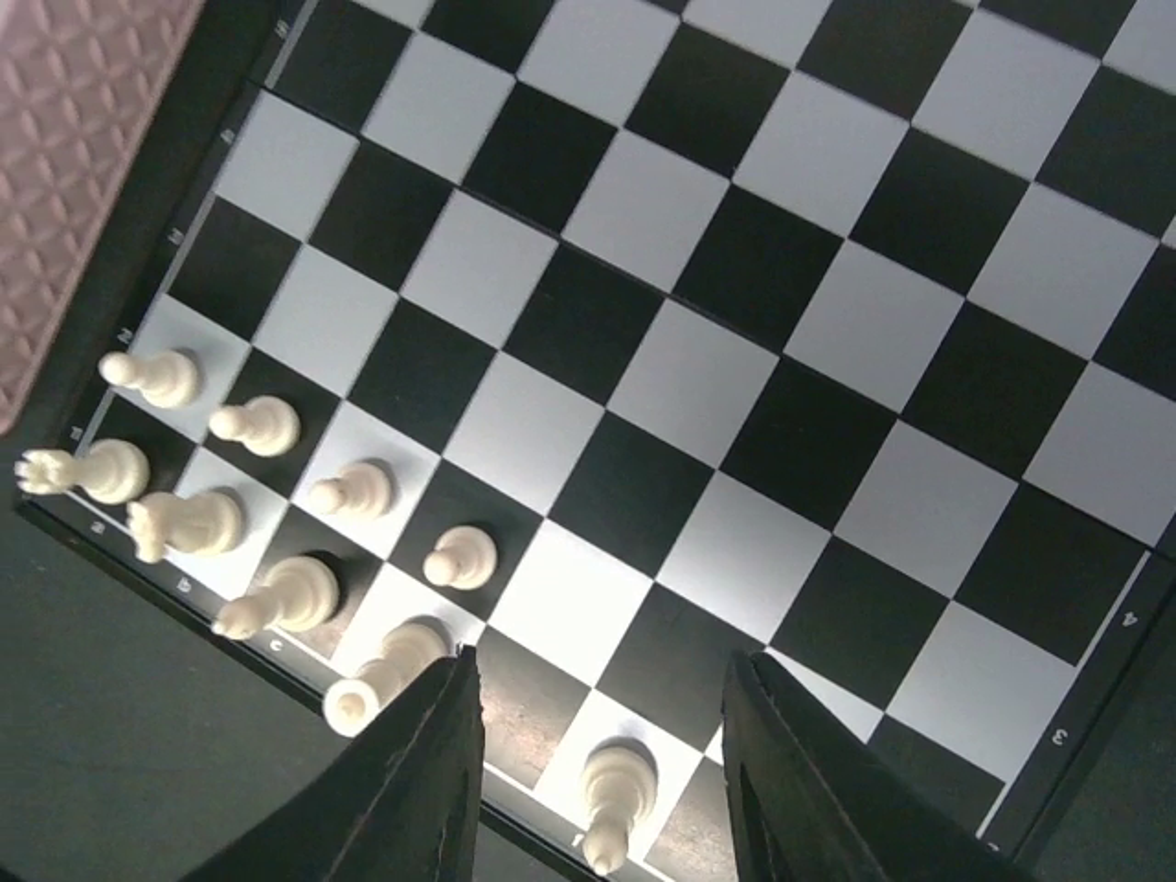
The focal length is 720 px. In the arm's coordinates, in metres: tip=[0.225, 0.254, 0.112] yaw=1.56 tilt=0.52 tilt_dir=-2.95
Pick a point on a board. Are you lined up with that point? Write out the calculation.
Board: at (680, 379)
Spot straight below the gripper: (638, 594)
Error right in the image ≈ 0.010 m
Error up in the image ≈ 0.053 m
Image right, in the arm's axes = (cos(yaw), sin(yaw)) = (cos(1.56), sin(1.56)) = (0.011, 1.000)
Image up, in the arm's axes = (-sin(yaw), cos(yaw)) = (-1.000, 0.011)
Move = error right * image right + error up * image up = 0.010 * (0.011, 1.000) + 0.053 * (-1.000, 0.011) = (-0.053, 0.011) m
New position = tip + move = (0.225, 0.254) + (-0.053, 0.011) = (0.172, 0.265) m
Length of the move = sqrt((-0.053)^2 + 0.011^2) = 0.054 m
Lined up (within 0.02 m)? 0.054 >= 0.02, so no
